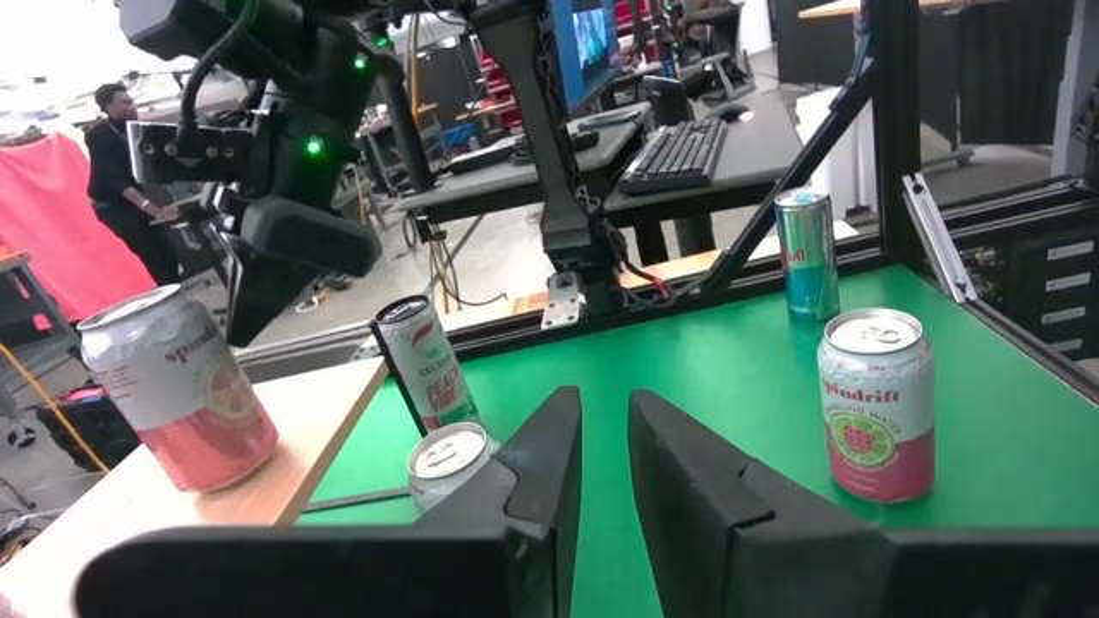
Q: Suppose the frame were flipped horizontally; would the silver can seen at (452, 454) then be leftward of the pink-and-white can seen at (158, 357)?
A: yes
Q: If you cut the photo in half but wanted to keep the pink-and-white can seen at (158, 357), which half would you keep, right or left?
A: left
